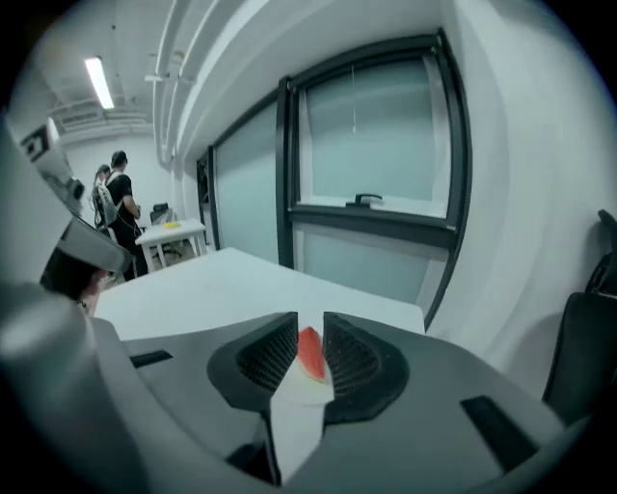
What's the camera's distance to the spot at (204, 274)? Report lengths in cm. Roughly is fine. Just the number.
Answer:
43
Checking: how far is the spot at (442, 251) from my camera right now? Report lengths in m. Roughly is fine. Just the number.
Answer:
0.45
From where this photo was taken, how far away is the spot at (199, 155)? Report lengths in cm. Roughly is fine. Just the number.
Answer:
193
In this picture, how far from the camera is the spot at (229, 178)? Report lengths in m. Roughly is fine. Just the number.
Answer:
1.44
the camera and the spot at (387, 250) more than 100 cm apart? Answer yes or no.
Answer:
no
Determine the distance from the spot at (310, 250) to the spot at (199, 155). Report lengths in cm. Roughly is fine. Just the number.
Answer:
269
